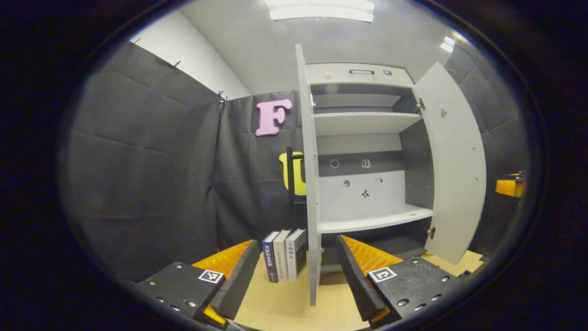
### As seen in the photo, which lies farther from the camera: pixel (212, 99) or pixel (306, 48)?
pixel (212, 99)

### So how far away from us is pixel (420, 126) in this picture?
510 millimeters

### Which has the lower depth value, pixel (258, 113) or pixel (264, 90)?
pixel (258, 113)

### how far between pixel (192, 74) and pixel (212, 99)
854 millimeters

### How far away from the viewer does pixel (226, 244) sit?
1023 millimeters

### What depth does the camera see pixel (192, 74) at?
1286 millimeters

### Tell me the distance between pixel (264, 90) and pixel (420, 126).
2859 millimeters

